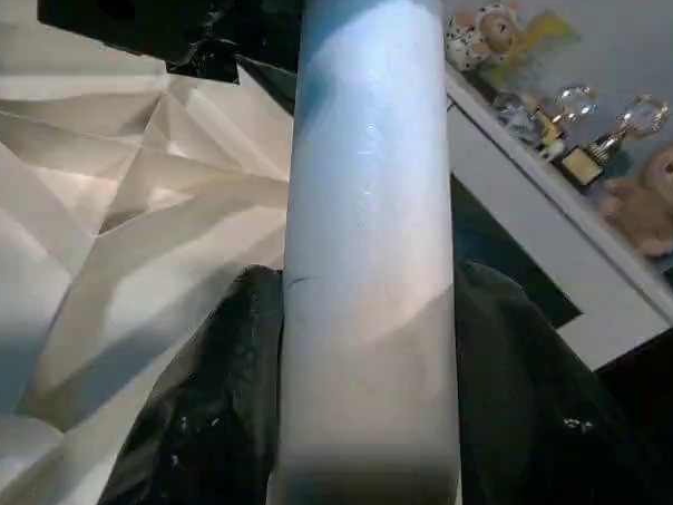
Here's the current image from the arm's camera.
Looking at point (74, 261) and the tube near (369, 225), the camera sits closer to the tube near (369, 225).
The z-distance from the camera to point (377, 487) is 80 mm.
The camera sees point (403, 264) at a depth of 92 mm.
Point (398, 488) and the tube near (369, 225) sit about 51 mm from each other.
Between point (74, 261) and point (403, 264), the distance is 220 mm.
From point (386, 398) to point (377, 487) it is 16 mm.
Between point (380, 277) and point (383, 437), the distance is 31 mm.
